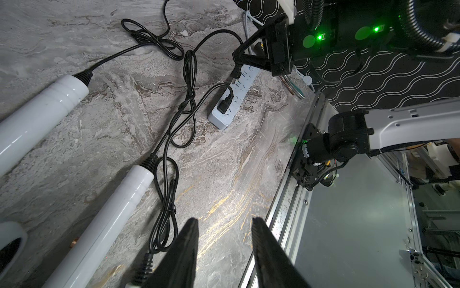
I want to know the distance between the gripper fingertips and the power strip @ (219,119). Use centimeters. 24.0
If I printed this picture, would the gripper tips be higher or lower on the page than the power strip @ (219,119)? lower
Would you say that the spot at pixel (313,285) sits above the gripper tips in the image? no
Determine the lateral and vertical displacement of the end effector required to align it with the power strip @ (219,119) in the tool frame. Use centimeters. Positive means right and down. [-1.4, 3.0]
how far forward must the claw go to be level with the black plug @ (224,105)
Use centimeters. 25.8
